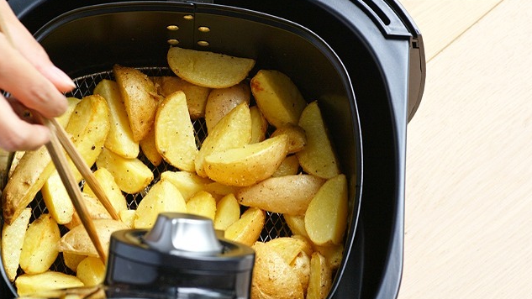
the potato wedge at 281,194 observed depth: 555 mm
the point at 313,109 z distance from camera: 566 mm
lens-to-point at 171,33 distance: 558 mm
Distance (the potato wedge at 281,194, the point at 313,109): 56 mm
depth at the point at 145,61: 585 mm
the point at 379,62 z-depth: 521 mm
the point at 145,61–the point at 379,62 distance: 150 mm
